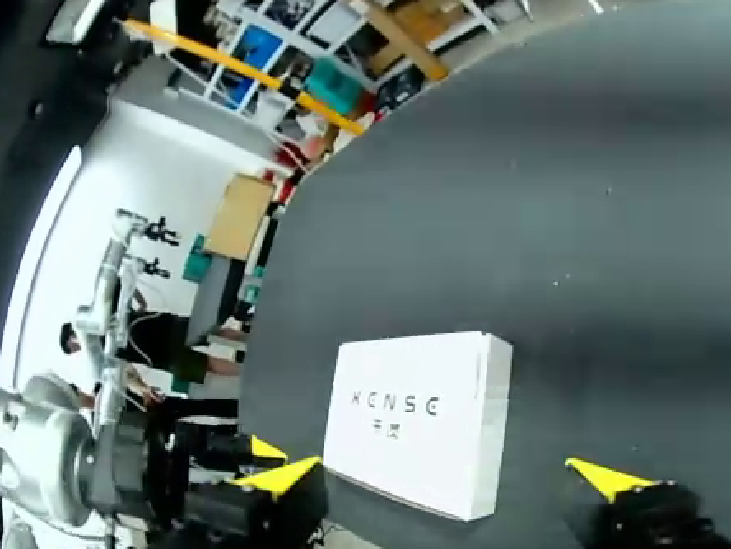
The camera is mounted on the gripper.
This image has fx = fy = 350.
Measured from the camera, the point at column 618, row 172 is 23.7 cm away.
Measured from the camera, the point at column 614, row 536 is 4.6 cm away.
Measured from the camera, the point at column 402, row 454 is 27.3 cm away.
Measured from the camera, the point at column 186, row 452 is 24.1 cm away.
